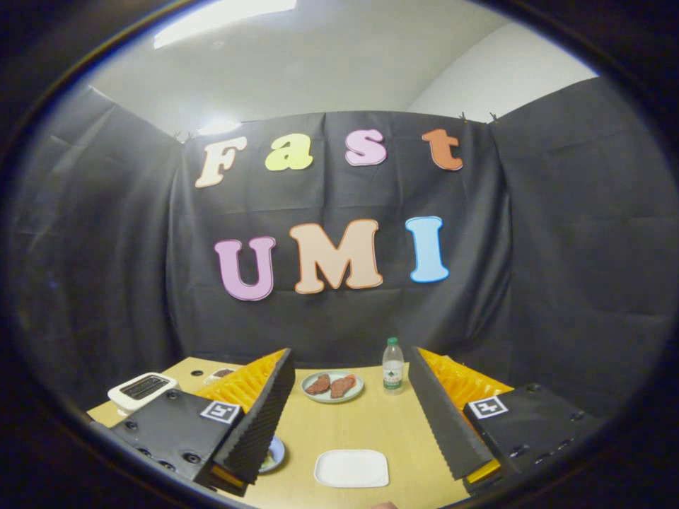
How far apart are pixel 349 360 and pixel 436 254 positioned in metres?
0.637

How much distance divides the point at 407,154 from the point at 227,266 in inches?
39.47

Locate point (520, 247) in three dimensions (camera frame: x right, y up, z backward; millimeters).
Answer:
(774, 43, -775)

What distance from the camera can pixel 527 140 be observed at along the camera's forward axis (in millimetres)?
636

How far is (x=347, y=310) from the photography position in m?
0.921

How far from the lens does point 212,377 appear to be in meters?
0.638

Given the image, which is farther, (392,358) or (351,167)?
(351,167)

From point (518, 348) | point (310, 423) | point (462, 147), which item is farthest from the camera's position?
point (462, 147)

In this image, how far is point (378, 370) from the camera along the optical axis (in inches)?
30.54

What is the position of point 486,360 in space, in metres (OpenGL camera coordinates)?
(0.670, -0.553, -0.800)

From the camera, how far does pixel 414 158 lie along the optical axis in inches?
36.66

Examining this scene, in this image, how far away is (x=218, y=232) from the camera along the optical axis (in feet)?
3.266

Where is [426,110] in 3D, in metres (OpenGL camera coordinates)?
(0.808, 1.620, -1.716)

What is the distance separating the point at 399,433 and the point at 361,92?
2868 millimetres

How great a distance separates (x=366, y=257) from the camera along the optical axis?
0.920 m

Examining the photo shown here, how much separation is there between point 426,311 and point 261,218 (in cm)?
84.2

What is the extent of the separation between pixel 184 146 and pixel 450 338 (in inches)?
74.54

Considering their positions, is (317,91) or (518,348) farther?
(317,91)

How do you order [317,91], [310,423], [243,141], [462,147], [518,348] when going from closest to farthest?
[310,423] < [518,348] < [462,147] < [243,141] < [317,91]

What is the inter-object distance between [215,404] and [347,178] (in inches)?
39.44

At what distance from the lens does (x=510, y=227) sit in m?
0.821

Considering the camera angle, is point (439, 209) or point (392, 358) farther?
point (439, 209)

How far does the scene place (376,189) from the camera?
0.939m
